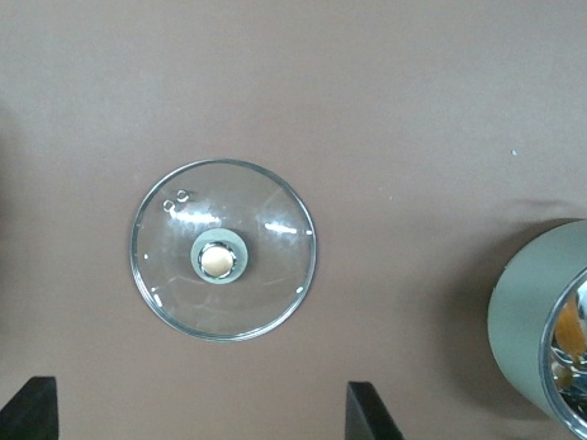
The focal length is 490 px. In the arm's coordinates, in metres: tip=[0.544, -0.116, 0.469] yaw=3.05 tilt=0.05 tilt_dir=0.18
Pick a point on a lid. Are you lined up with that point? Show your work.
Lid: at (222, 239)
Going straight down, the gripper lands at: (243, 233)
Offset right in the picture ~ -0.025 m
Offset up in the picture ~ -0.001 m
Picture right, in the arm's axes = (cos(yaw), sin(yaw)) = (cos(3.05), sin(3.05)) = (-0.996, 0.091)
Picture up, in the arm's axes = (-sin(yaw), cos(yaw)) = (-0.091, -0.996)
Move = offset right * picture right + offset up * picture up = -0.025 * (-0.996, 0.091) + (-0.001) * (-0.091, -0.996) = (0.025, -0.001) m
Goal = tip + move = (0.544, -0.116) + (0.025, -0.001) = (0.569, -0.117) m
Length of the move = sqrt(0.025**2 + (-0.001)**2) = 0.025 m
Lined up (within 0.02 m)? 0.025 >= 0.02, so no
